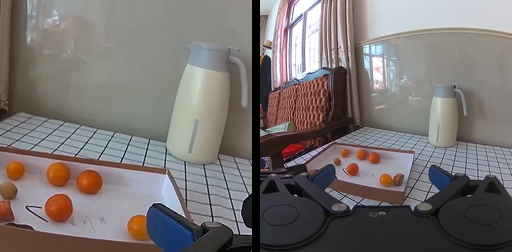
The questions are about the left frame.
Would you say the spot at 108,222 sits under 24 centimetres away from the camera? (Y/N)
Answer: N
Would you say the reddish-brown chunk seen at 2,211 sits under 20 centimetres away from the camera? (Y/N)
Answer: N
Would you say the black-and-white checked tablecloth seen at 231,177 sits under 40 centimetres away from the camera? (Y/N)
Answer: N
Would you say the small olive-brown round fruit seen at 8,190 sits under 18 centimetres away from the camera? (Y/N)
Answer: N
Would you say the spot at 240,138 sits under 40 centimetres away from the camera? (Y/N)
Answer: N
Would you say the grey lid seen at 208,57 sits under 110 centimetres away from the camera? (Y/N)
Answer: Y
